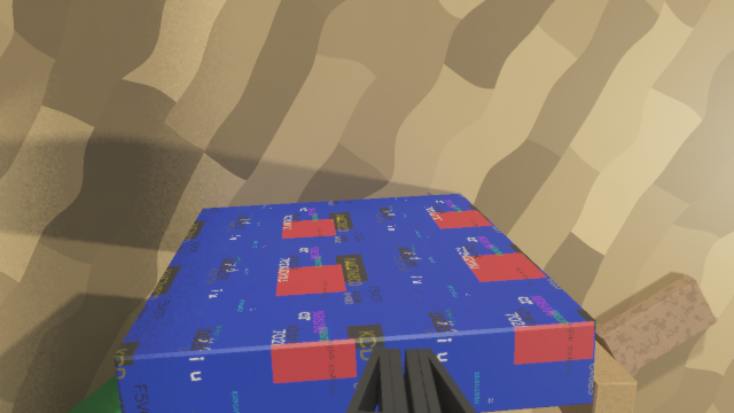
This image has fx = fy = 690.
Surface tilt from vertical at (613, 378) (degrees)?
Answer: 2
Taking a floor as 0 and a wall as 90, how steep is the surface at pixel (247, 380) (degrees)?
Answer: 0
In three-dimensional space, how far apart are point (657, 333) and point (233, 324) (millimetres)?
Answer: 241
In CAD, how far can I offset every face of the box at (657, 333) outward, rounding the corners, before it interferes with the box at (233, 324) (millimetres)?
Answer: 85
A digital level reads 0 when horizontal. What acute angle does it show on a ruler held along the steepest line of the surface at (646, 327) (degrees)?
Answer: 0
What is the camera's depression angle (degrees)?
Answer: 76
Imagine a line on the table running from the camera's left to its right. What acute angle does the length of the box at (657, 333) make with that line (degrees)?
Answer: 32
